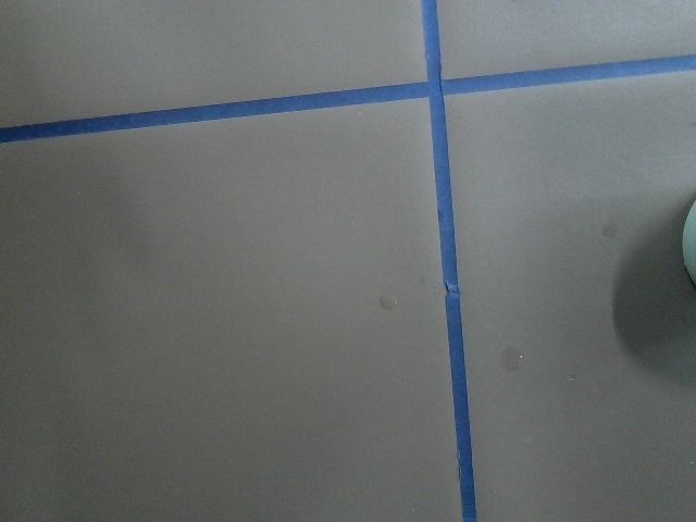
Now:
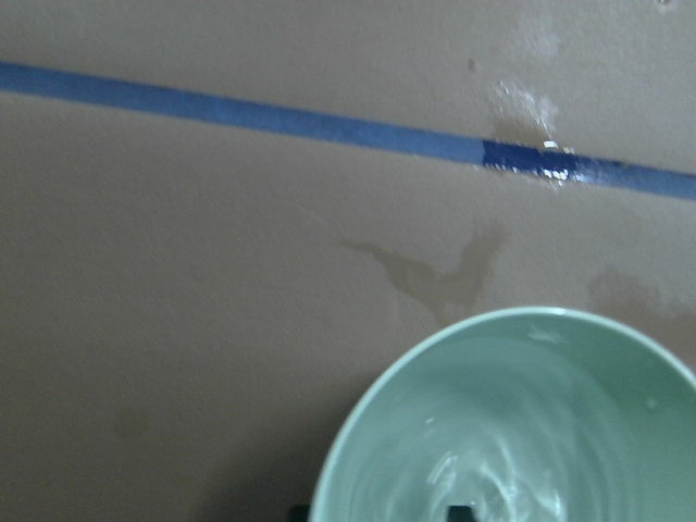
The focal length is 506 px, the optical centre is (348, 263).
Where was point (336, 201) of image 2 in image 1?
[686, 104]
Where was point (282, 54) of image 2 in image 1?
[645, 33]
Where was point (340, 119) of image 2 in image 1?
[681, 59]
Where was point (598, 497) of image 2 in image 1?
out of view
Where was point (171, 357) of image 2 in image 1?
[620, 197]
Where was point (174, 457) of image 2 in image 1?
[631, 241]
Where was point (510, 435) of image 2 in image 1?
out of view
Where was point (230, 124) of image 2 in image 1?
[625, 77]
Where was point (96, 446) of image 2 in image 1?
[596, 242]
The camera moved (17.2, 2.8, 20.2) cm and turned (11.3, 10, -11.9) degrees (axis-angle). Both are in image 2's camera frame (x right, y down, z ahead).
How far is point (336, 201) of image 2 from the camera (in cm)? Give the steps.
Match in image 1: (686, 104)
Lens distortion: small
Corrected for the turn = (686, 104) rotated by (-11.3, -10, 11.9) degrees = (576, 273)
Shift in x = 576 - 336 = 240 px
Pixels from centre = 576 - 348 = 228 px
Depth = (focal length * move right - pixels from centre * move ahead) / shift = (506 * 17.2 - 228 * 20.2) / 240 = (8703.2 - 4605.6) / 240 = 4097.6 / 240 = 17.1 cm
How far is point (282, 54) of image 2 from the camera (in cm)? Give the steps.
Match in image 1: (645, 33)
Lens distortion: small
Corrected for the turn = (645, 33) rotated by (-11.3, -10, 11.9) degrees = (550, 205)
Shift in x = 550 - 282 = 268 px
Pixels from centre = 550 - 348 = 202 px
Depth = (focal length * move right - pixels from centre * move ahead) / shift = (506 * 17.2 - 202 * 20.2) / 268 = (8703.2 - 4080.4) / 268 = 4622.8 / 268 = 17.2 cm
